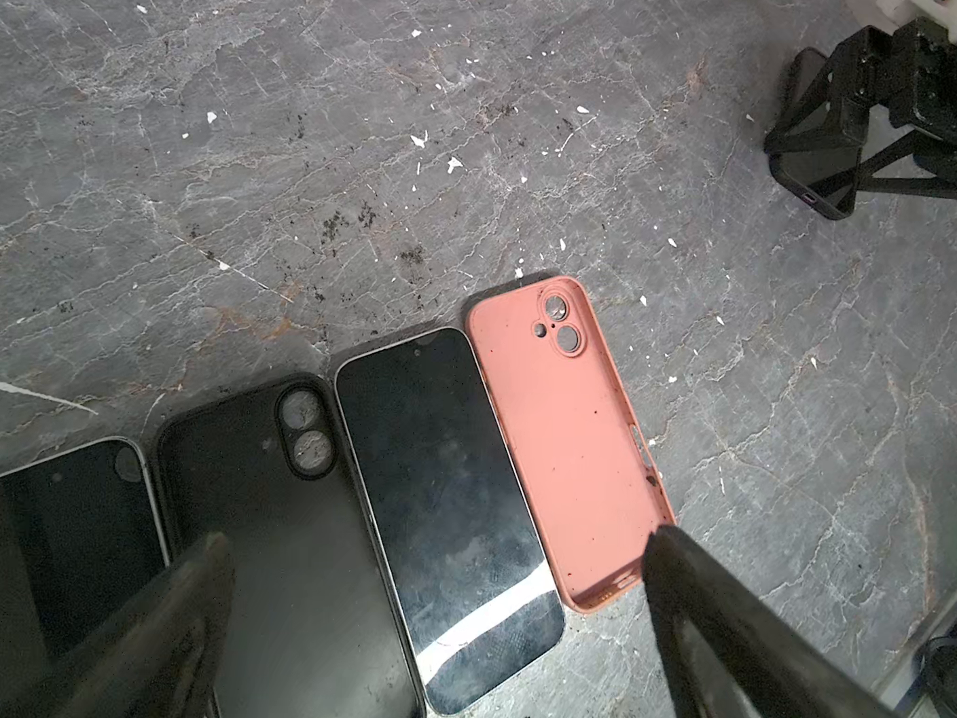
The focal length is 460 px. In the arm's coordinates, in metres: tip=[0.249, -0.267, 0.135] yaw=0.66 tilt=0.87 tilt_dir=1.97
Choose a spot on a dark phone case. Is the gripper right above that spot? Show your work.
Dark phone case: at (314, 665)
Going straight down, the gripper lands at: (363, 526)
Gap right in the picture ≈ -0.016 m
Gap up in the picture ≈ -0.048 m
Picture right, in the arm's axes = (cos(yaw), sin(yaw)) = (cos(0.66), sin(0.66)) = (0.790, 0.613)
Picture up, in the arm's axes = (-sin(yaw), cos(yaw)) = (-0.613, 0.790)
Move = gap right * picture right + gap up * picture up = -0.016 * (0.790, 0.613) + (-0.048) * (-0.613, 0.790) = (0.017, -0.048) m
Target = tip + move = (0.249, -0.267) + (0.017, -0.048) = (0.266, -0.315) m
Length of the move = sqrt(0.017^2 + (-0.048)^2) = 0.051 m
Lined up (within 0.02 m)? 0.051 >= 0.02, so no
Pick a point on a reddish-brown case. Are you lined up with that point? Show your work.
Reddish-brown case: at (589, 478)
Going straight down, the gripper lands at: (363, 526)
Gap right in the picture ≈ 0.119 m
Gap up in the picture ≈ 0.019 m
Picture right, in the arm's axes = (cos(yaw), sin(yaw)) = (cos(0.66), sin(0.66)) = (0.790, 0.613)
Picture up, in the arm's axes = (-sin(yaw), cos(yaw)) = (-0.613, 0.790)
Move = gap right * picture right + gap up * picture up = 0.119 * (0.790, 0.613) + 0.019 * (-0.613, 0.790) = (0.082, 0.088) m
Target = tip + move = (0.249, -0.267) + (0.082, 0.088) = (0.331, -0.179) m
Length of the move = sqrt(0.082^2 + 0.088^2) = 0.120 m
Lined up (within 0.02 m)? 0.120 >= 0.02, so no
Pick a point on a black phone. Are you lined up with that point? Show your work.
Black phone: at (449, 509)
Going straight down, the gripper lands at: (363, 526)
Gap right in the picture ≈ 0.041 m
Gap up in the picture ≈ 0.006 m
Picture right, in the arm's axes = (cos(yaw), sin(yaw)) = (cos(0.66), sin(0.66)) = (0.790, 0.613)
Picture up, in the arm's axes = (-sin(yaw), cos(yaw)) = (-0.613, 0.790)
Move = gap right * picture right + gap up * picture up = 0.041 * (0.790, 0.613) + 0.006 * (-0.613, 0.790) = (0.029, 0.030) m
Target = tip + move = (0.249, -0.267) + (0.029, 0.030) = (0.278, -0.237) m
Length of the move = sqrt(0.029^2 + 0.030^2) = 0.042 m
Lined up (within 0.02 m)? 0.042 >= 0.02, so no
